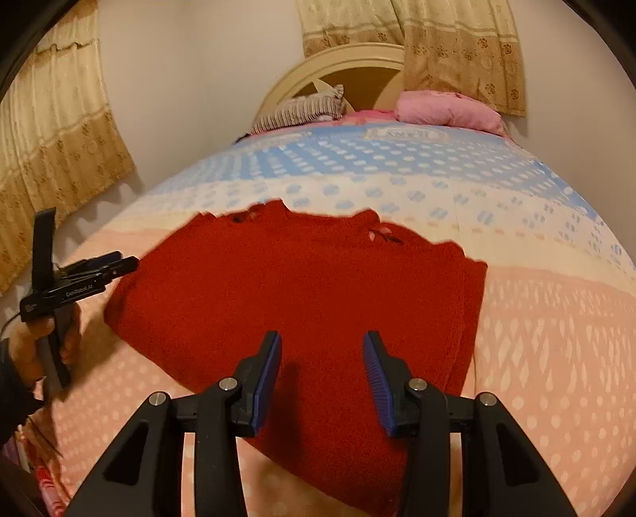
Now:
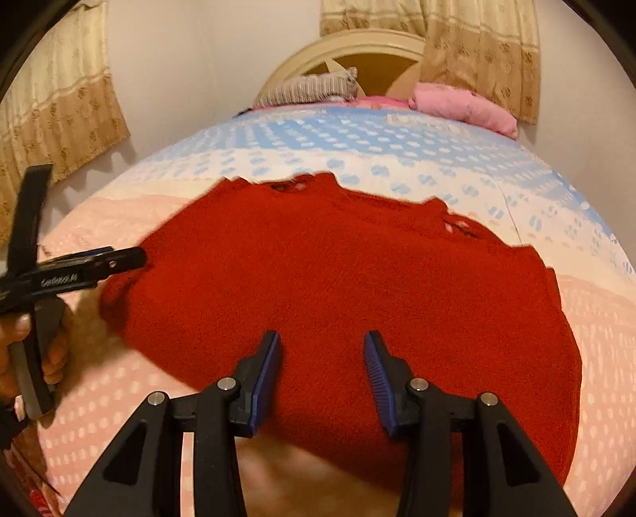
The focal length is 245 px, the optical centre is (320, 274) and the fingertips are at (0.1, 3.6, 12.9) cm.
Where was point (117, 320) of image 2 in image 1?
[120, 326]
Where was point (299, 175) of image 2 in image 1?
[253, 205]
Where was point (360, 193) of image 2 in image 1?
[303, 214]
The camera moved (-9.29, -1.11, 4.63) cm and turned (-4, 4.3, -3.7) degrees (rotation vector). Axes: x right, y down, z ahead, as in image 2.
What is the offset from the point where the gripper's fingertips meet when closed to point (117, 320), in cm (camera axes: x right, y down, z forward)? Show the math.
In image 1: (120, 326)
Lens distortion: too large to triangulate
Depth by eye: about 15.6 cm
Right of the camera: about -17.6 cm
Down from the camera: about 4.0 cm
Offset = (right, down, depth) - fingertips = (-17.6, 4.0, 15.6) - (0.1, 3.6, 12.9) = (-17.7, 0.4, 2.7) cm
Between the fingers? no
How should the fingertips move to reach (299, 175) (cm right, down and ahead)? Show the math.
In image 1: (253, 205)
Lens distortion: small
With the camera's turn undone = (253, 205) rotated by (4, -4.3, 3.7) degrees = (236, 179)
Disparity in x = 236 - 299 = -63 px
Pixels from centre = 236 - 320 = -84 px
Depth = (focal length * move right - pixels from centre * move ahead) / disparity = (245 * (-9.29) - (-84) * 4.63) / (-63) = (-2276.05 - (-388.92)) / (-63) = -1887.13 / (-63) = 30.0 cm
Right of the camera: about -2.6 cm
Down from the camera: about -12.8 cm
Offset = (right, down, depth) - fingertips = (-2.6, -12.8, 30.0) - (0.1, 3.6, 12.9) = (-2.7, -16.4, 17.1) cm
Between the fingers? no
